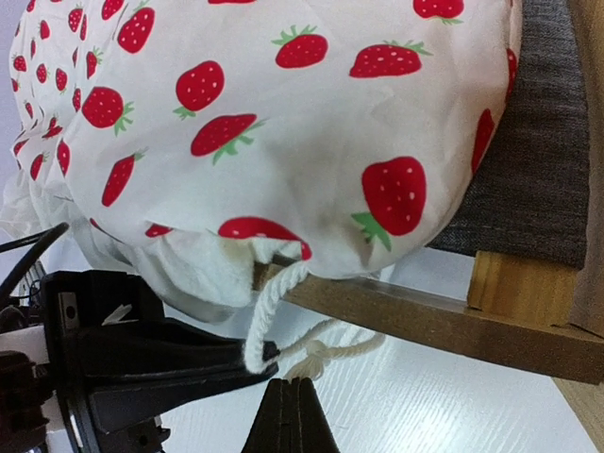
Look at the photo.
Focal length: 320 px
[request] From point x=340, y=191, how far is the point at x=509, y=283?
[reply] About 5.4 centimetres.
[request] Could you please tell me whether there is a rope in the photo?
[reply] Yes, there is.
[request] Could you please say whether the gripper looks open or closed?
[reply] It's hard to tell from this view.
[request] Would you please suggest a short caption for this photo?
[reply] Patterned fabric and a wooden frame
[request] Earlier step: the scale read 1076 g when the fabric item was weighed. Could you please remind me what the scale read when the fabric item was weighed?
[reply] The scale read 1076 g.
